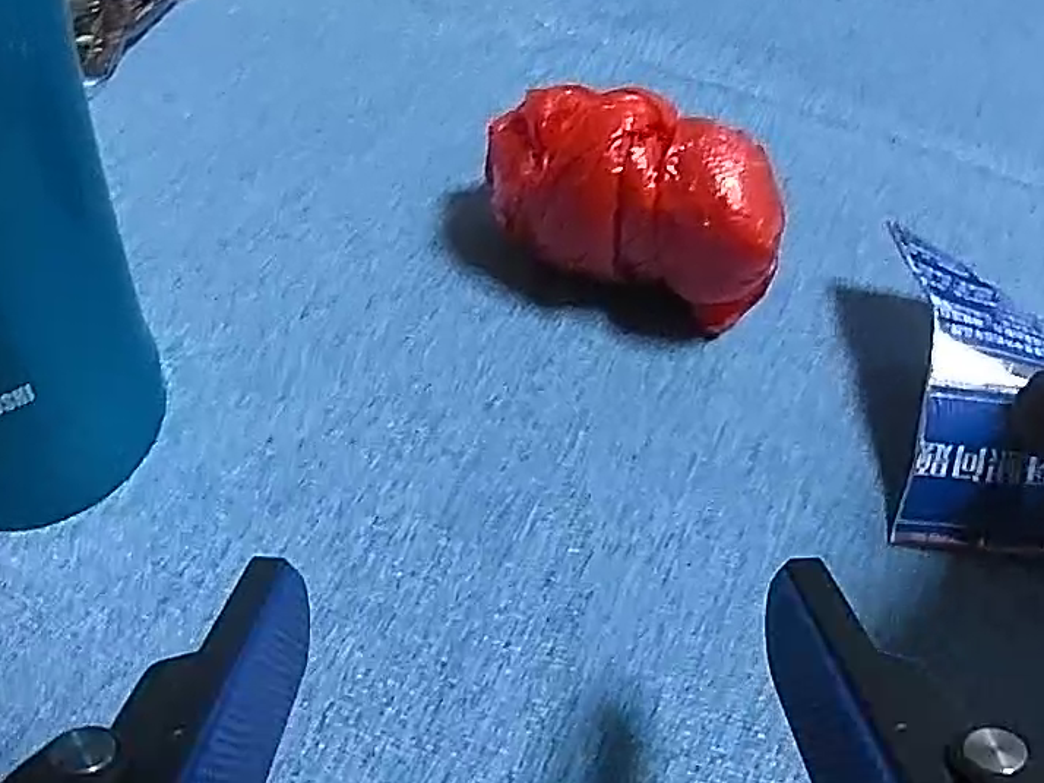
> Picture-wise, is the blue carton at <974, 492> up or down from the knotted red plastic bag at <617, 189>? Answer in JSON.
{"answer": "down"}
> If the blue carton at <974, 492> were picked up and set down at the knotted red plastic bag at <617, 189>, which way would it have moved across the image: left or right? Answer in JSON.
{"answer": "left"}
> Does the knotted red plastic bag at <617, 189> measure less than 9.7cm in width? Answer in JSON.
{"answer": true}
